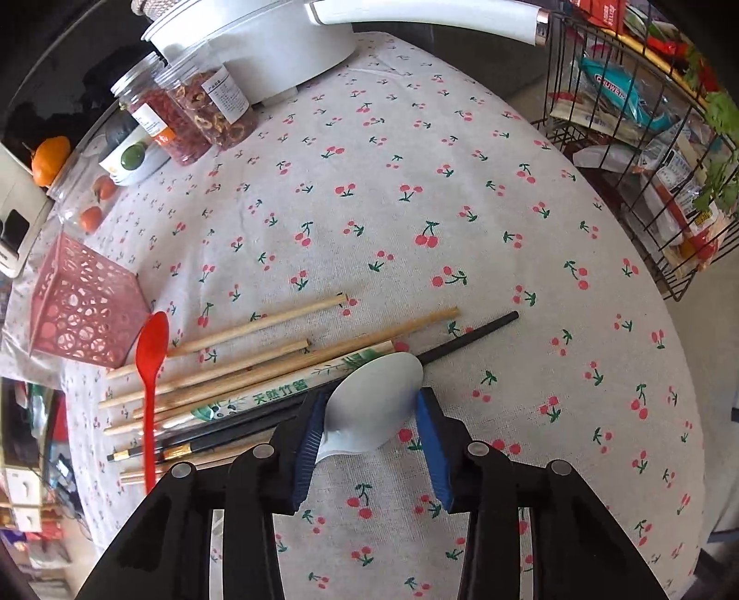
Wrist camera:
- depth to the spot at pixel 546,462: 10.1 centimeters.
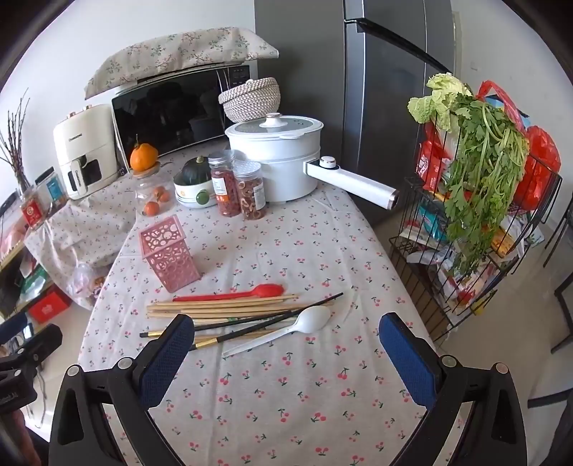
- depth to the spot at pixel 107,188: 52.1 centimeters.
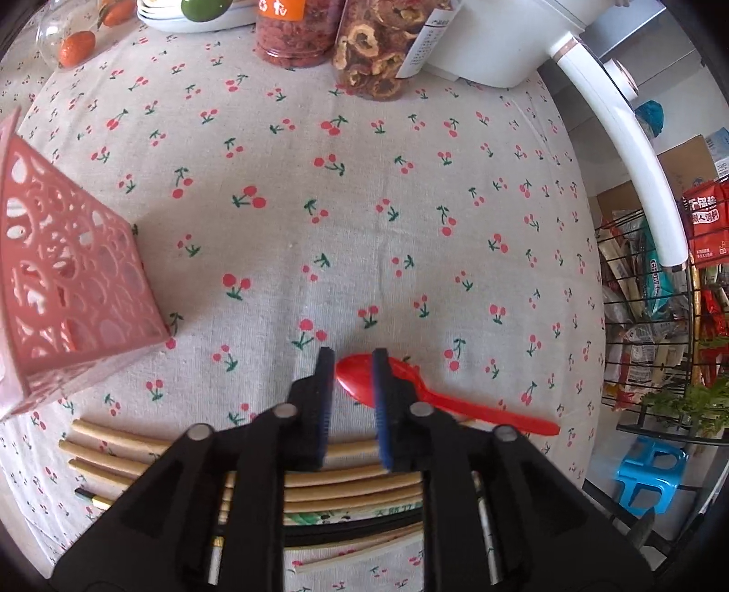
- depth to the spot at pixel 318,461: 6.5 centimeters.
